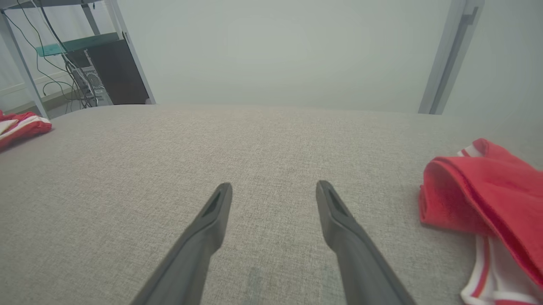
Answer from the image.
Between the point at x=224, y=48 and the point at x=283, y=138, the object deeper in the scene is the point at x=224, y=48.
Between the point at x=441, y=50 and the point at x=412, y=153, the object deeper in the scene is the point at x=441, y=50.
Between the point at x=495, y=130 and the point at x=73, y=289, the object deeper in the scene is the point at x=495, y=130.
In this image, the depth of the point at x=433, y=12 is roughly 47 centimeters.
The Euclidean distance from the point at x=495, y=130 to the point at x=73, y=289 measures 48 centimeters.
The point at x=433, y=12 and the point at x=412, y=153 are 48 centimeters apart.
